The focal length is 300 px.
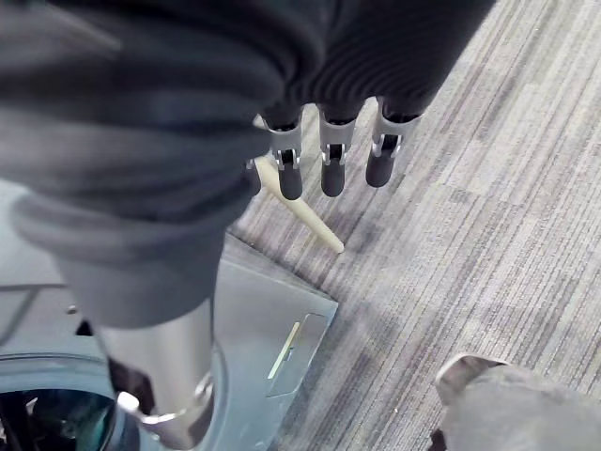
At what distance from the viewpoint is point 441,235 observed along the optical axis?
55.6 centimetres

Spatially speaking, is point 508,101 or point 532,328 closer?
point 532,328

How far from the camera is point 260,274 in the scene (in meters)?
0.383

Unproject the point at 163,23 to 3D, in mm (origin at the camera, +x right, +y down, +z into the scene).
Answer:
(-16, -29, 39)

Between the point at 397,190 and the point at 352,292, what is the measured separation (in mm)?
234

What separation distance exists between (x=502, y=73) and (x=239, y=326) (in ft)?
2.367

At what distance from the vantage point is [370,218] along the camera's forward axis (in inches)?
24.45

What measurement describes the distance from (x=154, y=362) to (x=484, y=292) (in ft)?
1.868

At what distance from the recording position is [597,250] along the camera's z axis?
463 millimetres

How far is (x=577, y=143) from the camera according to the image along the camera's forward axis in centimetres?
51.9

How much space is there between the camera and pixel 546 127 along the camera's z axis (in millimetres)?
547

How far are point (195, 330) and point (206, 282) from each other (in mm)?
13

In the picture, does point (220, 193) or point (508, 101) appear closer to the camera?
point (220, 193)

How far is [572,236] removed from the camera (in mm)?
482

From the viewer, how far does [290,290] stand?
1.431 feet

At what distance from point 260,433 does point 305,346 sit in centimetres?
15.4

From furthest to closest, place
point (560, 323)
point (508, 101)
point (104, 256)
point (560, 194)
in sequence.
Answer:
point (508, 101) > point (560, 194) > point (560, 323) > point (104, 256)

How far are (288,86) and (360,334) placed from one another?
0.540 meters

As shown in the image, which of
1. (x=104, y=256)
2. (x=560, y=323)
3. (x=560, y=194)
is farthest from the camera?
(x=560, y=194)

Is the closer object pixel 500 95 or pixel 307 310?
pixel 307 310

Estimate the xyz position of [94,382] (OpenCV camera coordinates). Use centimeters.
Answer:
(-18.0, 13.4, 27.9)

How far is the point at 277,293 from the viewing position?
0.414m

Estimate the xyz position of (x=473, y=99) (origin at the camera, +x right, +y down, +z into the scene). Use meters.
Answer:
(0.390, -0.293, 0.619)
